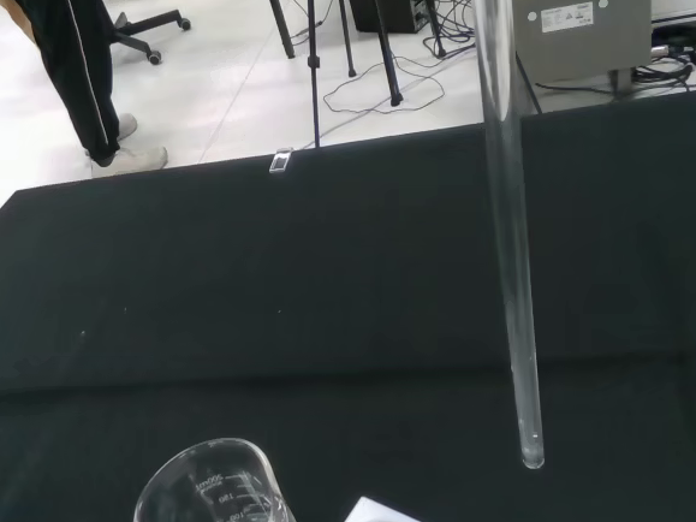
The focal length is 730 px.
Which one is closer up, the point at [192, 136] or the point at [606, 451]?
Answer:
the point at [606, 451]
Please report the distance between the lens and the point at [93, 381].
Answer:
59.0 centimeters
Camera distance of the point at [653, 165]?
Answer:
63.4 centimeters
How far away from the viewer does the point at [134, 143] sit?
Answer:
278.3 centimeters
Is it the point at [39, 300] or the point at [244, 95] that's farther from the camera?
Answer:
the point at [244, 95]
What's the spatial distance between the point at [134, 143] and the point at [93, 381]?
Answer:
233.6 centimeters
